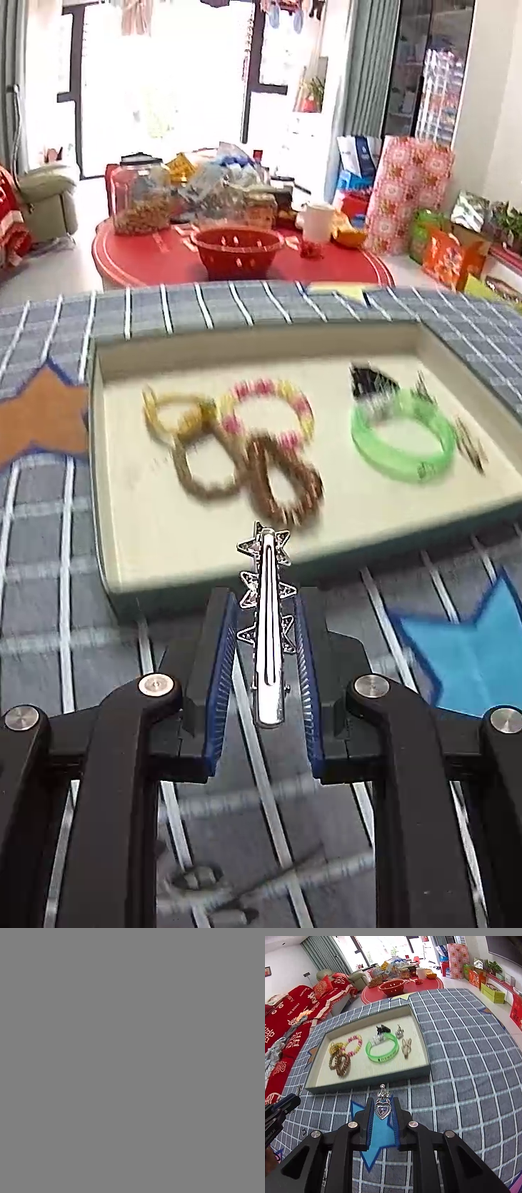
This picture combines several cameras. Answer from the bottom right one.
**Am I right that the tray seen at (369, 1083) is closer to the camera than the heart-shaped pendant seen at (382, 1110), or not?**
no

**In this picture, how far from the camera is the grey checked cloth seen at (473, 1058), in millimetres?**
202 mm

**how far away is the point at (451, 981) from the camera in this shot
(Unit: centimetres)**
166.8 cm

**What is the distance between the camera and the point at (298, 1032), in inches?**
35.9 in

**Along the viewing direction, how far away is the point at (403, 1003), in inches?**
15.2 in

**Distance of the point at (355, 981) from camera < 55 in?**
no

